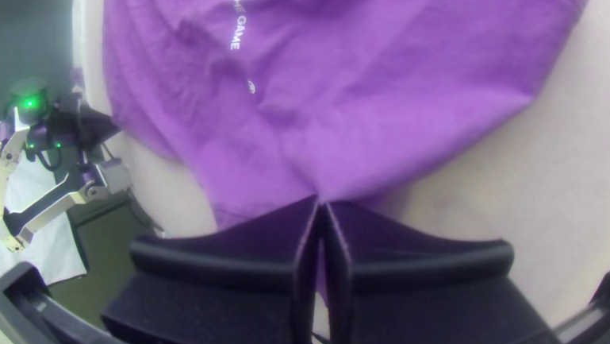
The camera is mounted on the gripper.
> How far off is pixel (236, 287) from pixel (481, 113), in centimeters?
roughly 11.4 cm
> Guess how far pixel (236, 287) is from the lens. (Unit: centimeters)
roughly 4.2 cm
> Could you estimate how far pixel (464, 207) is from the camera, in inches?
roughly 5.4 in
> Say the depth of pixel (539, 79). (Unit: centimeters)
roughly 8.5 cm
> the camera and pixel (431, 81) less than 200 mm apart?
yes
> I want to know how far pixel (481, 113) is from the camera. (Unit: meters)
roughly 0.099 m
